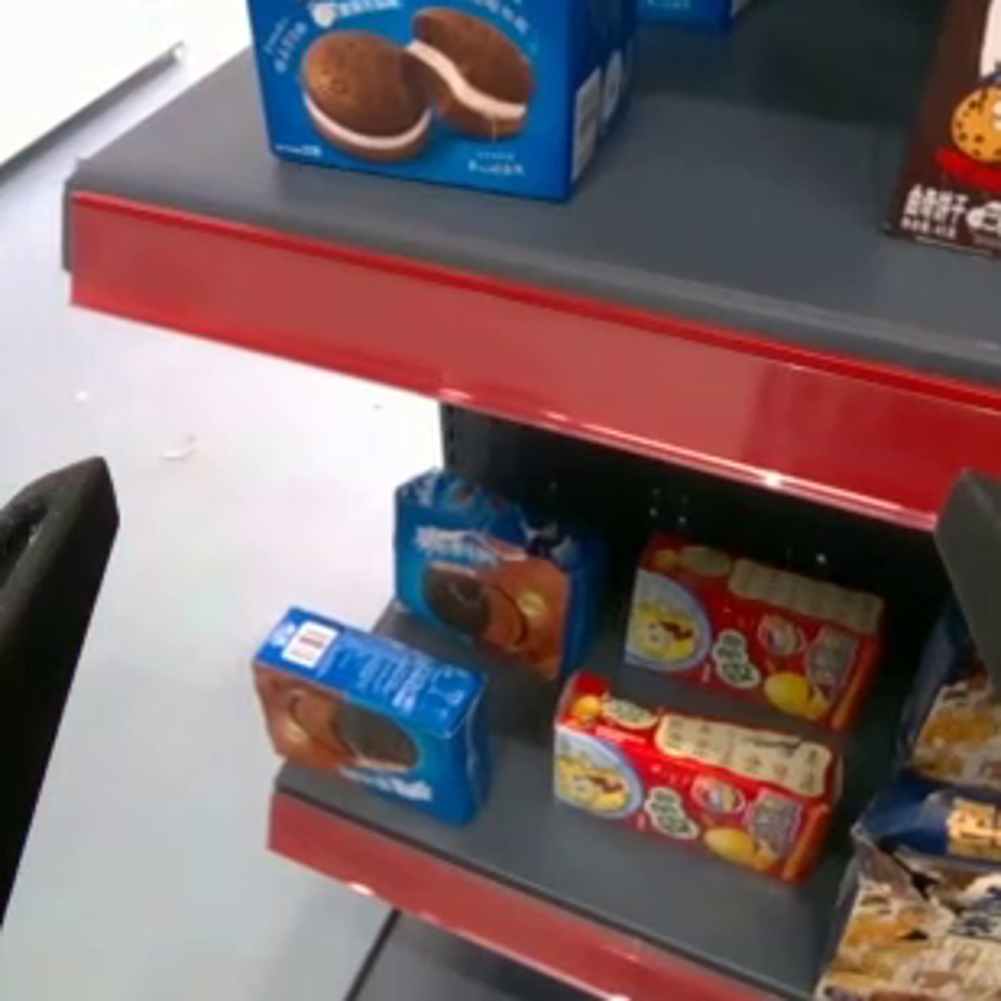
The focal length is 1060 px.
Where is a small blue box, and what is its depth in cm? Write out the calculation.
Pixel: (497, 575)
Opposite edges: (395, 528), (595, 620)
Size in the image = sqrt((595 - 395)**2 + (620 - 528)**2) = 220 px
True size ~ 14.1 cm
Distance = focal length * true size / size in the image = 1060 * 14.1 / 220 = 67.9 cm
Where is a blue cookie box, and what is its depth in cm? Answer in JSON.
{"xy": [578, 43], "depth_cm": 30.7}
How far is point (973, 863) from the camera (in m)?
0.445
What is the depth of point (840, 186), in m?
0.337
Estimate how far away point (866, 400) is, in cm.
28.0
